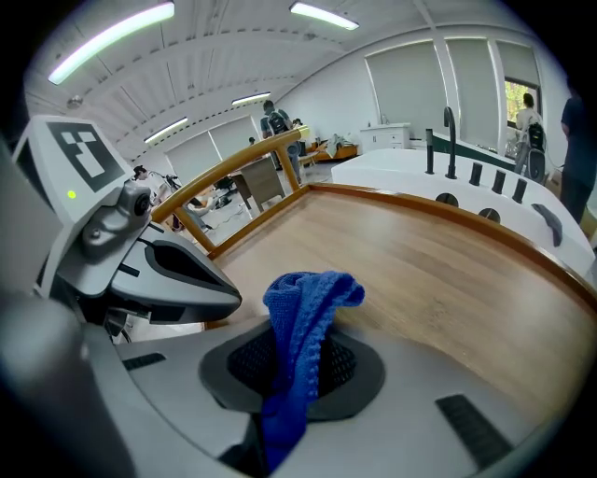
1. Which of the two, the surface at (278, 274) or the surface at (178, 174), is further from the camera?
the surface at (178, 174)
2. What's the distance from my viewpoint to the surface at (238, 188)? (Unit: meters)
2.17m
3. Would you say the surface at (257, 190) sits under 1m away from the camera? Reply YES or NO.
NO
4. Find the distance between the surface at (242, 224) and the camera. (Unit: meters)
2.15m
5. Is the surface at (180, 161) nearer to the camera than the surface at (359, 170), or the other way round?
the surface at (359, 170)
